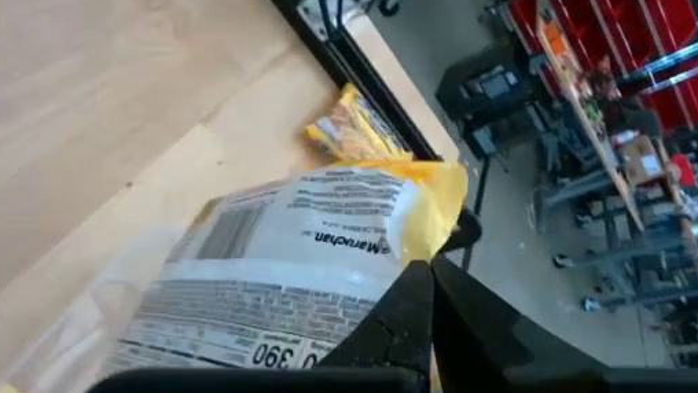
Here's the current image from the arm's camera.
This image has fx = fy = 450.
Report the depth value at the point at (477, 338). Report lengths in metres. Leave out the unit.
Answer: 0.07
Tell me how far into the scene the point at (452, 54) sits, measured from the camera. Report lengths in metres. Leave out the unit.
Answer: 3.12
How much more distant from the viewpoint is the point at (647, 355) than the point at (492, 253), in metres? Leave out the unit.
Answer: 1.85
What's the distance from my viewpoint to the point at (114, 121), in metres? Leave out the unit.
Answer: 0.35
Is the point at (213, 47) less than 0.2m away from where the picture was taken? Yes or no?
Answer: no
distance camera the point at (627, 313)
Report lengths in metres. Leave out the unit.
Answer: 4.43
How far from the point at (647, 355) is the point at (627, 313), in metres? Leave out the unit.
Answer: 0.55
